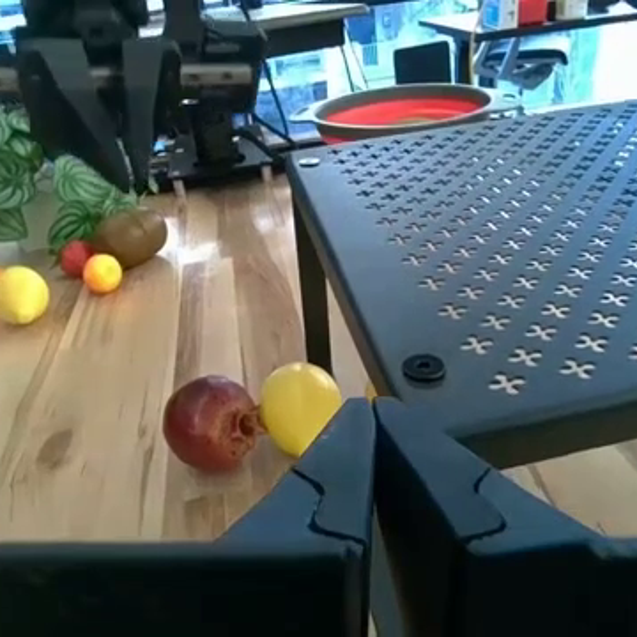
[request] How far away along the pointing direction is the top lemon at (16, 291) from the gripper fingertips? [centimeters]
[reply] 34.0 cm.
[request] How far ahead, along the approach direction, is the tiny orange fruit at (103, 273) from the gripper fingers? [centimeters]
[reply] 38.2 cm.
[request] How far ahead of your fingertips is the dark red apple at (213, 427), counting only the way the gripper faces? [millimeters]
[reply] 147 mm.
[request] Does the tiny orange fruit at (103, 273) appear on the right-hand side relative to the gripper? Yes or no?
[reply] No.
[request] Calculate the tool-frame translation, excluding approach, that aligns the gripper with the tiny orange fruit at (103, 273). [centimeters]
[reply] Left 20.4 cm and down 8.0 cm.
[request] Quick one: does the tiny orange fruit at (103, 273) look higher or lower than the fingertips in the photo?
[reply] Higher.
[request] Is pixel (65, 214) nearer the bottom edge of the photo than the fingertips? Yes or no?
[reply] No.
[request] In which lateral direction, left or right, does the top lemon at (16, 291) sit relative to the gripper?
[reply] Left.
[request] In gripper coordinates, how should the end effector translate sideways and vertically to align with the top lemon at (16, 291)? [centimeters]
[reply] Left 25.9 cm and down 8.2 cm.
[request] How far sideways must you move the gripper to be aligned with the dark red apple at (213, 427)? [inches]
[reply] Left 2.6 in.
